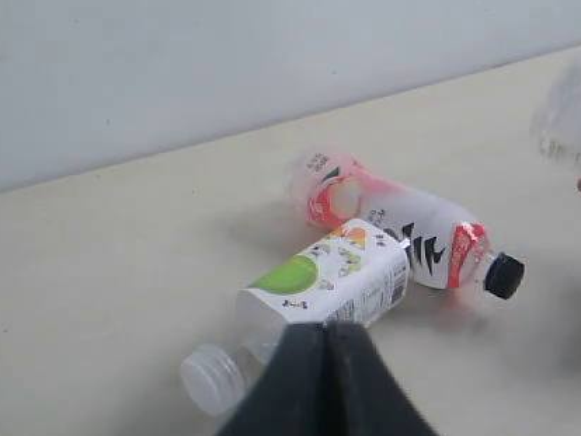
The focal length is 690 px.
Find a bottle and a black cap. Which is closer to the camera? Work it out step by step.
Bottle: pixel (334, 188), depth ~ 54.9 cm
Black cap: pixel (505, 272), depth ~ 49.9 cm
Depths: 49.9 < 54.9
Answer: black cap
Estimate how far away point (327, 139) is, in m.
0.716
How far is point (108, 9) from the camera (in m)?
0.588
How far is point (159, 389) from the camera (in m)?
0.452
